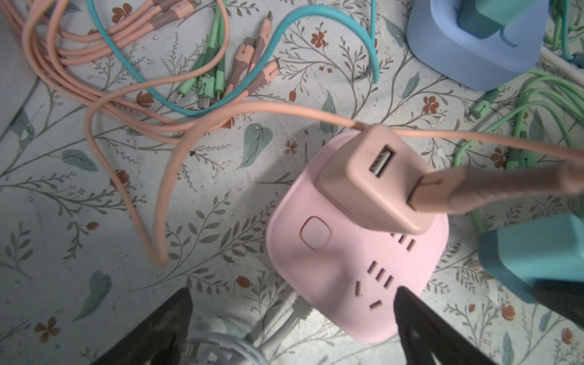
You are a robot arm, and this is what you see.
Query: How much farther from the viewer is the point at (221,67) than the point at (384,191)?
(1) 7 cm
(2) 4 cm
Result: (1)
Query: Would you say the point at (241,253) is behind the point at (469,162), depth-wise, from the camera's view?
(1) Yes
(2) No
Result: (2)
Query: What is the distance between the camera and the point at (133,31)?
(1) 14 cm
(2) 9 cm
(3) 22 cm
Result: (1)
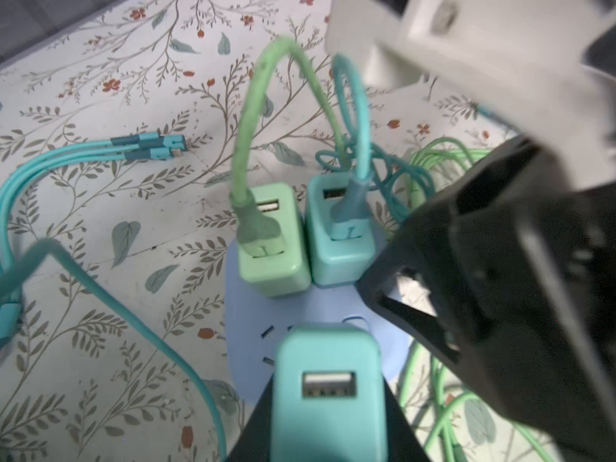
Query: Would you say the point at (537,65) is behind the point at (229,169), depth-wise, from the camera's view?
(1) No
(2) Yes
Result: (1)
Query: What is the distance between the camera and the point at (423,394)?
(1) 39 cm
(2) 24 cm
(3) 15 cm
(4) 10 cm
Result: (3)
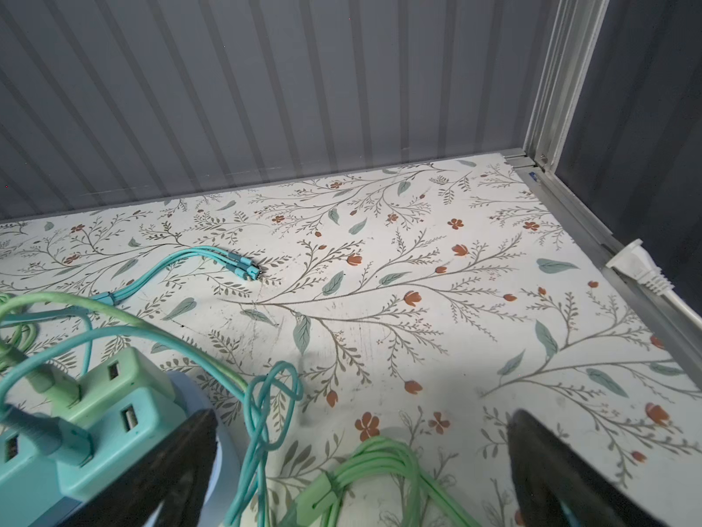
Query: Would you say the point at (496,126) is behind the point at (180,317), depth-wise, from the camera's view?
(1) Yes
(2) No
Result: (1)
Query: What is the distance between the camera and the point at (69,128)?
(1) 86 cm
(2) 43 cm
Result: (2)
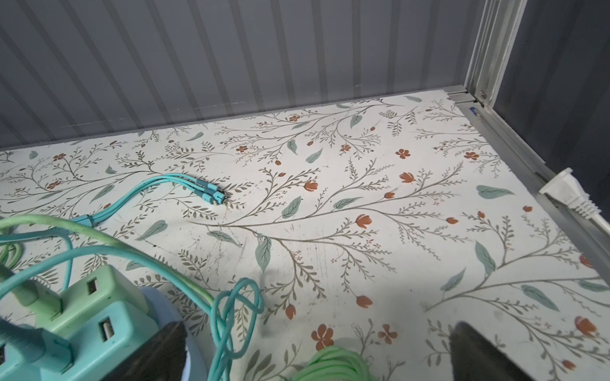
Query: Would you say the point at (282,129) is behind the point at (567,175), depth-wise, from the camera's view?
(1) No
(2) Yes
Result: (2)
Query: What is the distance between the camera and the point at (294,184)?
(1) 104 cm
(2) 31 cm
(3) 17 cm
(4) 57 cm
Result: (2)
